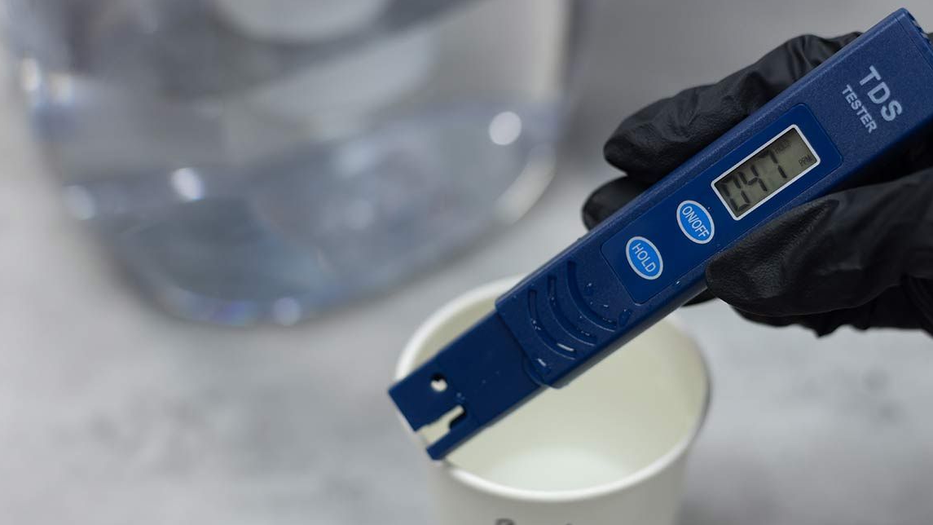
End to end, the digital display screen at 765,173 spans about 21mm.
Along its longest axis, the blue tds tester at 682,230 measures 135mm.
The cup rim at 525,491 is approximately 68mm in width.
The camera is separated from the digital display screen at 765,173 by 411mm.
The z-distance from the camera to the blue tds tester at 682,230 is 415mm.
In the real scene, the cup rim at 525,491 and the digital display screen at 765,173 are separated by 91mm, point to point.
